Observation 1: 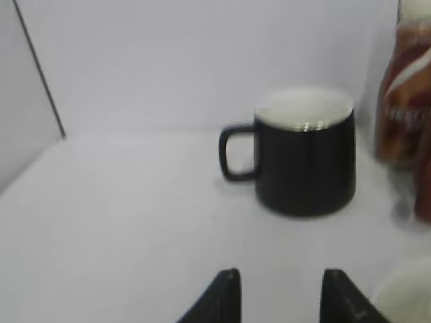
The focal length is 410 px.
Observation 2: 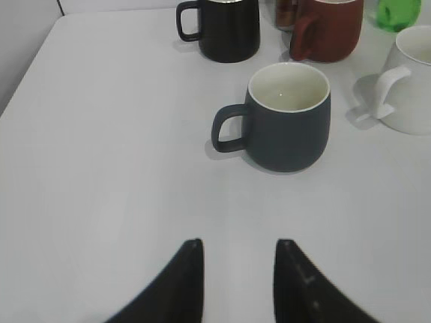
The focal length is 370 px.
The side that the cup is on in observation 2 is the right.
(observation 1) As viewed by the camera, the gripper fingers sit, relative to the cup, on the left.
